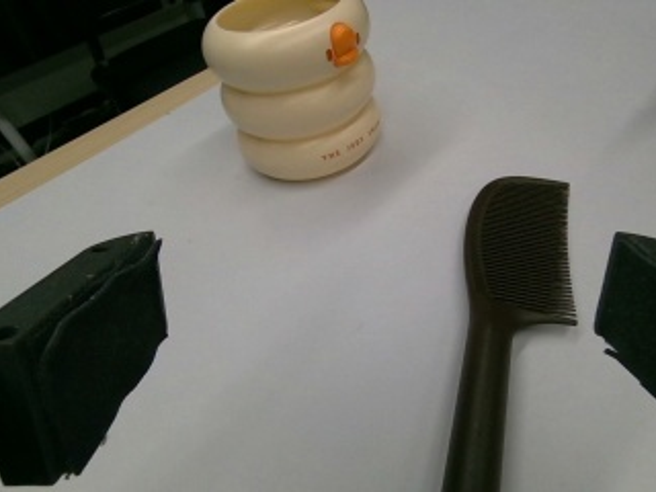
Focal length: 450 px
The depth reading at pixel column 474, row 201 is 0.25 m.
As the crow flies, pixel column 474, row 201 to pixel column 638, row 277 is 0.18 m.
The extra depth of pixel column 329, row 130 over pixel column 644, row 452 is 0.12 m.
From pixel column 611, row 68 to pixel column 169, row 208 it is 0.35 m.
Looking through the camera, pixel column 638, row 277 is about 0.08 m away.
